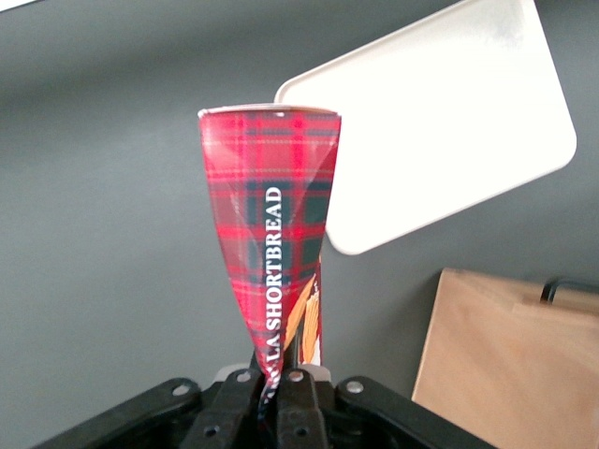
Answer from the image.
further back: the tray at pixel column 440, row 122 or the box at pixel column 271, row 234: The tray.
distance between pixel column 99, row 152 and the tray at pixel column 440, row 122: 49.4 cm.
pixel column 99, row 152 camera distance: 52.7 cm.
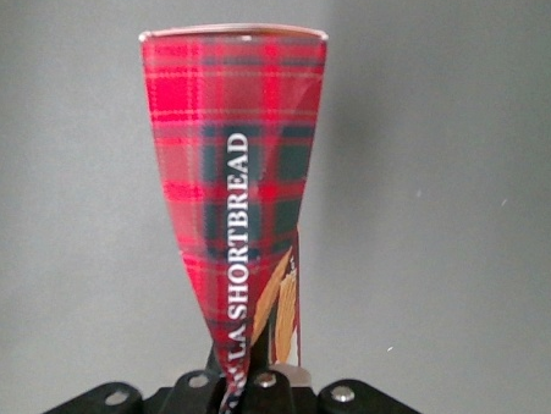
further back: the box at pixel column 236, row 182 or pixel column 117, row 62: Pixel column 117, row 62.
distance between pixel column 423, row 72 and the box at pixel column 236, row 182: 51.1 cm.
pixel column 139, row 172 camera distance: 55.7 cm.
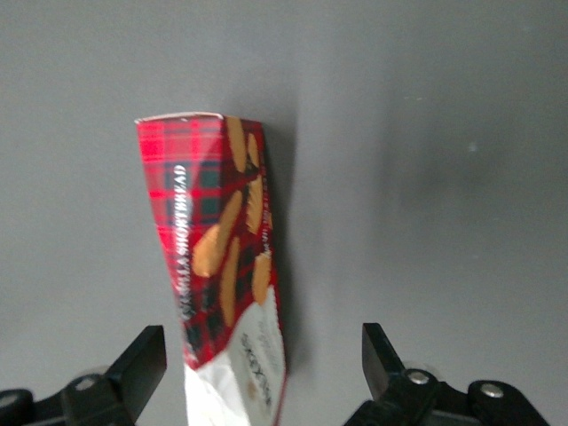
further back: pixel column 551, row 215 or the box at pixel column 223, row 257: Pixel column 551, row 215.
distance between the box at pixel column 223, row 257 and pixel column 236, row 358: 5.9 cm.
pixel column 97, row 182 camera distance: 27.3 cm.
